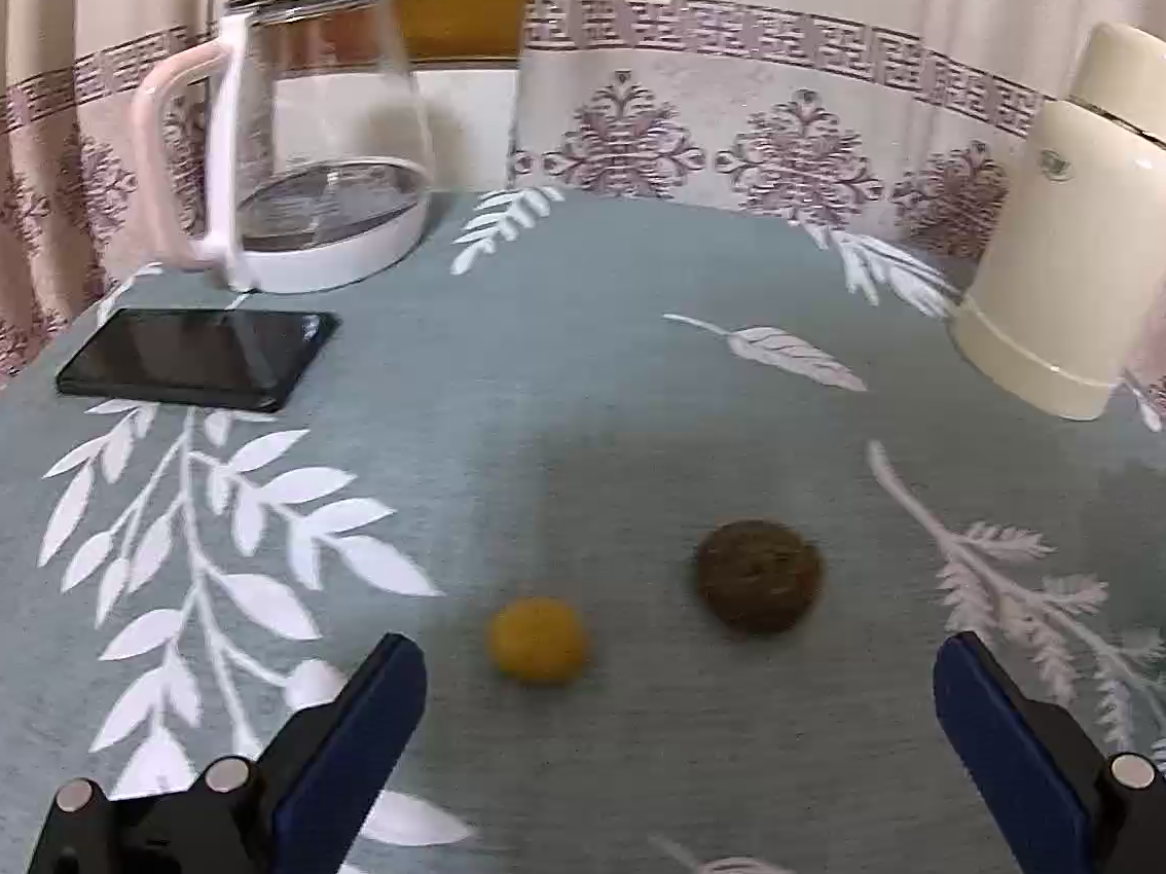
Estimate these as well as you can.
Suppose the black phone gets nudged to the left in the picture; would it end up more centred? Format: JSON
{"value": "no"}

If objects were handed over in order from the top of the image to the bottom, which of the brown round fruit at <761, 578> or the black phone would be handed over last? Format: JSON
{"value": "the brown round fruit"}

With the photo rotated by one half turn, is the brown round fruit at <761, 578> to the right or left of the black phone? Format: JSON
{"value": "left"}

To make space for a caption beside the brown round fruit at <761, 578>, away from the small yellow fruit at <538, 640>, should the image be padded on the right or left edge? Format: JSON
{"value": "right"}

